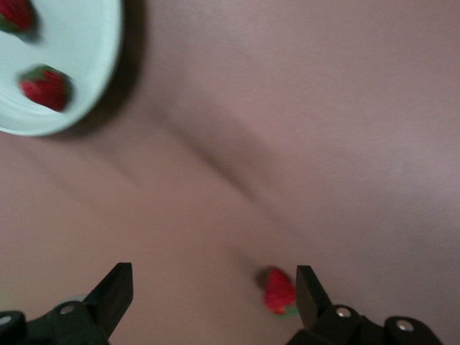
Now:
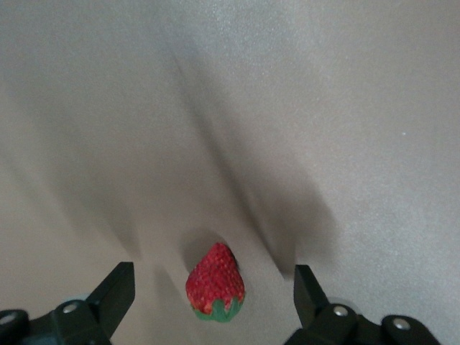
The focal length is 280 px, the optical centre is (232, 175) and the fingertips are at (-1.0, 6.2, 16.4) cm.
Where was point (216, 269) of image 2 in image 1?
[282, 287]
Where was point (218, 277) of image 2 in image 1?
[284, 292]
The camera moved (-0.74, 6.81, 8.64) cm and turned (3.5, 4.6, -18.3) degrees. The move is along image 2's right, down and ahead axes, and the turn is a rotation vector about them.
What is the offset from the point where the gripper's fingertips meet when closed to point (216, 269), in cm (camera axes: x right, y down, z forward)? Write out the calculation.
Match in image 1: (282, 287)
Lens distortion: too large to triangulate
Depth: about 15.2 cm
Right of the camera = (x - centre x) * depth / focal length = (216 - 232) * 15.2 / 280 = -0.9 cm
Down from the camera = (y - centre y) * depth / focal length = (269 - 175) * 15.2 / 280 = 5.1 cm
From the fingertips = (right, down, depth) - fingertips = (-0.9, 5.1, 15.2) - (-1.0, 6.2, 16.4) = (0.1, -1.1, -1.2) cm
Would the fingertips close on that exact spot? maybe
